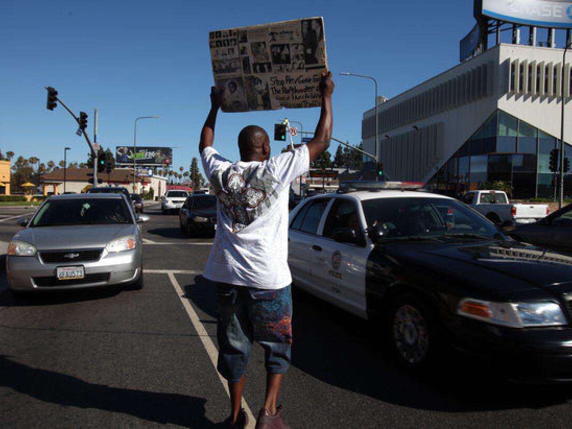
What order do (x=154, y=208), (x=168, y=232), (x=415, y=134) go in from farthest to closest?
(x=415, y=134)
(x=154, y=208)
(x=168, y=232)

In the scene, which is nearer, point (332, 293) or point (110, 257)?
point (332, 293)

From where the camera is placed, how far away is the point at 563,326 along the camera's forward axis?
9.51 ft

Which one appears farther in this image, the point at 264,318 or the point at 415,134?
the point at 415,134

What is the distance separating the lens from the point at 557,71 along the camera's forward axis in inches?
1605

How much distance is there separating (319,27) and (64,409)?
10.1 feet

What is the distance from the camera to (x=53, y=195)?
7.65 meters

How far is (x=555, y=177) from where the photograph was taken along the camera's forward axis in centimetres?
3441

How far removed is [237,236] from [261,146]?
1.76 ft

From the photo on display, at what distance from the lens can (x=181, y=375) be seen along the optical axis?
11.7ft

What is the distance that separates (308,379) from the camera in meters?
3.52

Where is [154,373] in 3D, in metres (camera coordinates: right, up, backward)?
(-1.05, -1.27, -3.59)

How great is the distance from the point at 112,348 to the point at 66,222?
334 cm

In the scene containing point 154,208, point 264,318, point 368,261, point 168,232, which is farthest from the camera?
point 154,208

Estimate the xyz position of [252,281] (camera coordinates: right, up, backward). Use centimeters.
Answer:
(-18, -36, -246)

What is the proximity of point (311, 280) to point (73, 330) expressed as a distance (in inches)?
104

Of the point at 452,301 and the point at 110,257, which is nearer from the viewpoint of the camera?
the point at 452,301

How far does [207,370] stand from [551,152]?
2863cm

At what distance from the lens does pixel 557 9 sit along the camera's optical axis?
39977 millimetres

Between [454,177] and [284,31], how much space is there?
46211 millimetres

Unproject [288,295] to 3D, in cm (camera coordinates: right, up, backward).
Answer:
(1, -46, -257)

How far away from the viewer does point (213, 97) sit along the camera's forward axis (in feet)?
10.0

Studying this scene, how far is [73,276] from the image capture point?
18.4 ft
